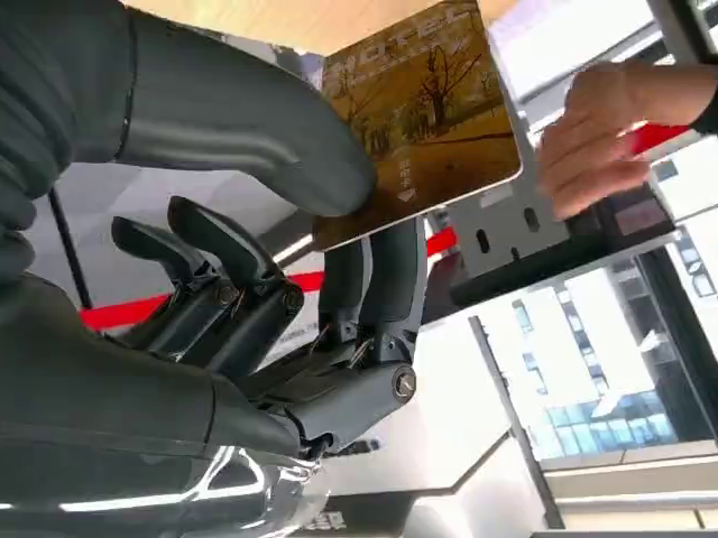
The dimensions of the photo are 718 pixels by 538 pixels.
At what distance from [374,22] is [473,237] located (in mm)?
592

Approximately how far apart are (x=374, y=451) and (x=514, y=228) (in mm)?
2809

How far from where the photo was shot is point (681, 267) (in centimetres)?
303.1

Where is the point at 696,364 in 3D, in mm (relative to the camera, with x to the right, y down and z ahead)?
(2058, 586, 2901)

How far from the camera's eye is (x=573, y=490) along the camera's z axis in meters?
4.176

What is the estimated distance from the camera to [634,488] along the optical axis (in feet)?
12.895

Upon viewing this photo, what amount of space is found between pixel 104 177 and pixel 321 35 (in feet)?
6.630

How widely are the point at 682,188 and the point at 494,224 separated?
2840 millimetres

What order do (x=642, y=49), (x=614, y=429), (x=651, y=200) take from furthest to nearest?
(x=614, y=429) > (x=642, y=49) > (x=651, y=200)

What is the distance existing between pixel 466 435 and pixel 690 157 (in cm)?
232.6

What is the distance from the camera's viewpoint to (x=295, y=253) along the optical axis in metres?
3.513

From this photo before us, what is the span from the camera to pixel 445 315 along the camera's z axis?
970 millimetres

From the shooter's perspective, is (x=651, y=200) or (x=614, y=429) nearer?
(x=651, y=200)

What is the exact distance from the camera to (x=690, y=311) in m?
2.899

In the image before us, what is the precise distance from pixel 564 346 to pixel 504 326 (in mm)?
496

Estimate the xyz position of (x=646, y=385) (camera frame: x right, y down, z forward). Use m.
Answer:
(2.089, 0.844, 3.462)

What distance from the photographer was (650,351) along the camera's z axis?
340.9 centimetres

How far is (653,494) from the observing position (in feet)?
12.608

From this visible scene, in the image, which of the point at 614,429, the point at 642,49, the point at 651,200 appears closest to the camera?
the point at 651,200

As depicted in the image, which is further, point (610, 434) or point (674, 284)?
point (610, 434)

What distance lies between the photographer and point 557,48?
2588 millimetres

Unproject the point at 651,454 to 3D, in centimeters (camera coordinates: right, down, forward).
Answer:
(219.0, 139.3, 356.3)
